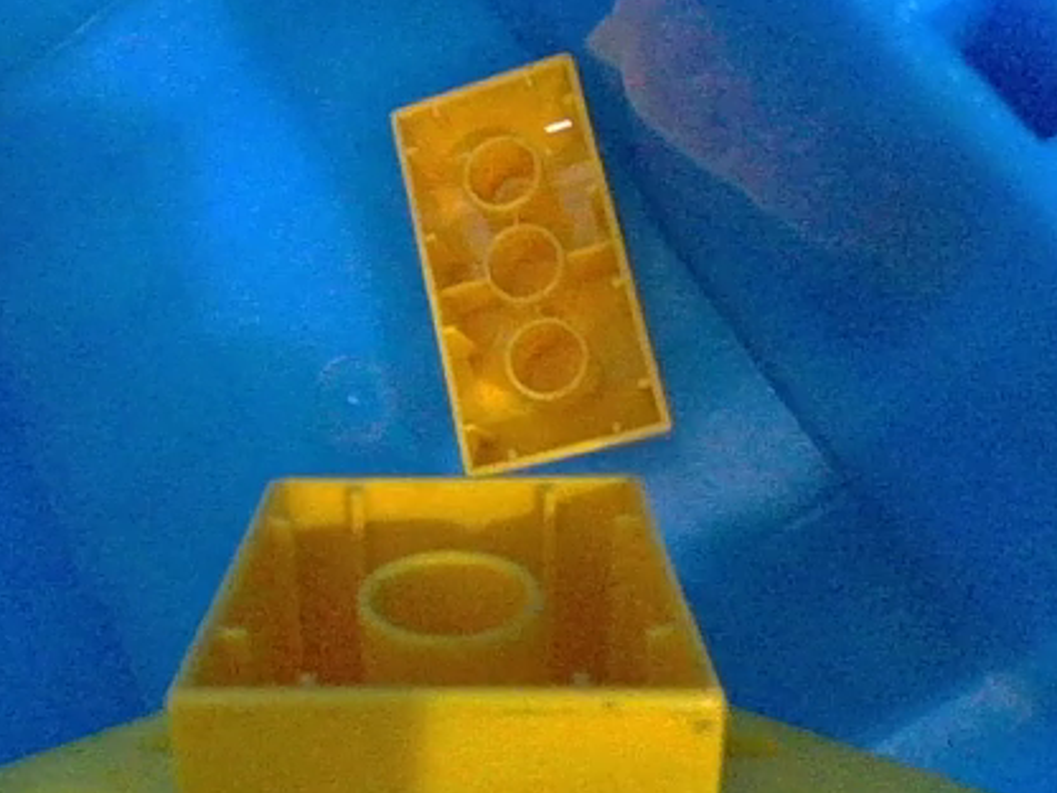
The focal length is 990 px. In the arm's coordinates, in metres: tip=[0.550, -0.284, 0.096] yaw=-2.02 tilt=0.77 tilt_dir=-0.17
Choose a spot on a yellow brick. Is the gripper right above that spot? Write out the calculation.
Yellow brick: at (443, 662)
Spot straight below the gripper: (455, 743)
Offset right in the picture ≈ 0.006 m
Offset up in the picture ≈ 0.008 m
Picture right, in the arm's axes = (cos(yaw), sin(yaw)) = (cos(-2.02), sin(-2.02)) = (-0.434, -0.901)
Picture up, in the arm's axes = (-sin(yaw), cos(yaw)) = (0.901, -0.434)
Move = offset right × picture right + offset up × picture up = 0.006 × (-0.434, -0.901) + 0.008 × (0.901, -0.434) = (0.005, -0.009) m
Target = tip + move = (0.550, -0.284) + (0.005, -0.009) = (0.555, -0.293) m
Length of the move = √(0.005² + (-0.009)²) = 0.010 m
Lined up (within 0.02 m)? 0.010 < 0.02, so yes
